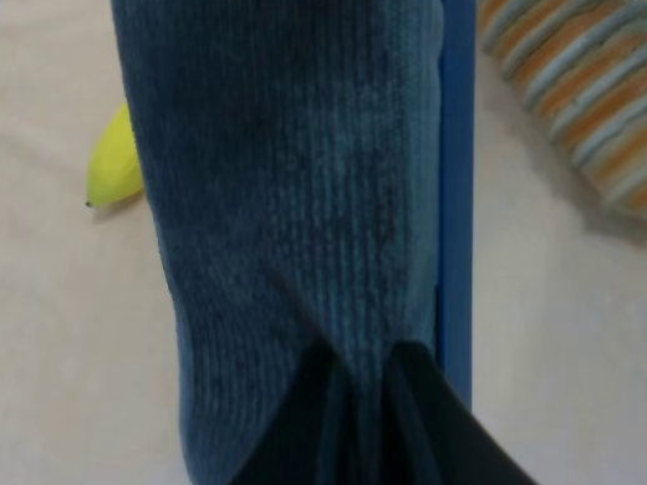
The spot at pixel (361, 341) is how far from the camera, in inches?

About 4.3 in.

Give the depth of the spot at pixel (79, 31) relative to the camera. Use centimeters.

45.9 cm or so.

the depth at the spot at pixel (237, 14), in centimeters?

Around 11.4 cm.

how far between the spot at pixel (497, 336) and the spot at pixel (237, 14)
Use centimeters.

Roughly 25.6 cm.

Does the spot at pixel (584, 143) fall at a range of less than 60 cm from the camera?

Yes

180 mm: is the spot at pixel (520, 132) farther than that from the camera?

Yes

